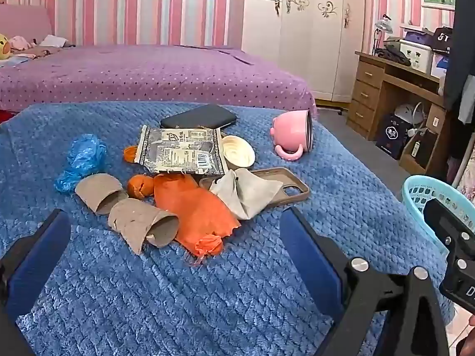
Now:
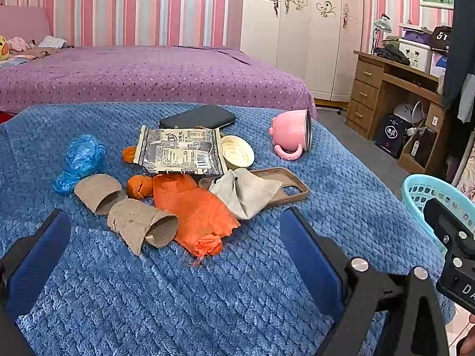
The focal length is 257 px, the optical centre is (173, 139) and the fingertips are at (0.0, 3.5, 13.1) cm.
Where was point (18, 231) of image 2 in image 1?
[19, 230]
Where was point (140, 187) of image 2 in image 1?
[141, 186]
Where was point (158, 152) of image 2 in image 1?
[159, 152]
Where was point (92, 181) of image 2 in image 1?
[93, 180]
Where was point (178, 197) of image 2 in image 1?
[179, 197]
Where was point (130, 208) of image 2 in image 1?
[131, 208]
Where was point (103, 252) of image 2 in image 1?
[104, 252]
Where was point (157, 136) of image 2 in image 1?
[159, 136]
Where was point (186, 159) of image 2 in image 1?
[186, 159]
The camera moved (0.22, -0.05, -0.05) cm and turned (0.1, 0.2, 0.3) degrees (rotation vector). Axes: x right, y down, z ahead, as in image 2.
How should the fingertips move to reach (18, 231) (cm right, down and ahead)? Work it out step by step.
In image 1: (19, 230)
Lens distortion: too large to triangulate
Depth by eye ≈ 22.2 cm
Right of the camera ≈ -16.3 cm
Down from the camera ≈ 9.7 cm
Offset = (right, down, depth) - fingertips = (-16.3, 9.7, 22.2) - (0.0, 3.5, 13.1) = (-16.3, 6.2, 9.1) cm
Would the fingertips close on that exact spot? no
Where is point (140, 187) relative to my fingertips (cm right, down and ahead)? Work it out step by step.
In image 1: (141, 186)
Lens distortion: small
With the camera's turn undone = (141, 186) rotated by (-0.1, -0.2, -0.3) degrees = (140, 187)
Disparity in x = 140 - 140 = 0 px, too small to triangulate
Depth by eye ≈ 30.8 cm
Right of the camera = (x - centre x) * depth / focal length = (140 - 173) * 30.8 / 257 = -4.0 cm
Down from the camera = (y - centre y) * depth / focal length = (187 - 139) * 30.8 / 257 = 5.8 cm
Offset = (right, down, depth) - fingertips = (-4.0, 5.8, 30.8) - (0.0, 3.5, 13.1) = (-4.0, 2.3, 17.7) cm
Would the fingertips close on that exact spot? no
